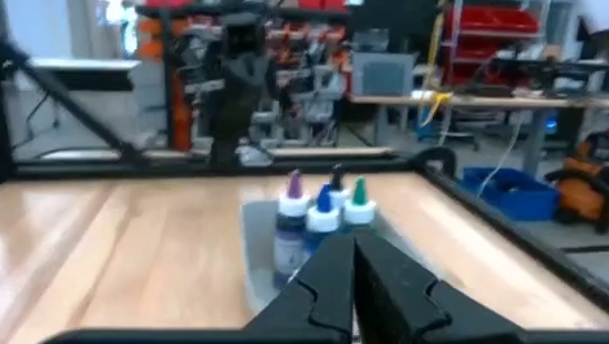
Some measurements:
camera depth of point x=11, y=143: 0.661 metres
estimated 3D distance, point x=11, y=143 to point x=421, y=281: 0.764 metres
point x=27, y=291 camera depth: 0.376 metres
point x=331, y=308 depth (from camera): 0.064 metres
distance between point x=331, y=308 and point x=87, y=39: 4.590 metres
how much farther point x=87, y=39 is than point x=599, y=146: 1.472 metres
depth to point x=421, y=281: 0.074 metres
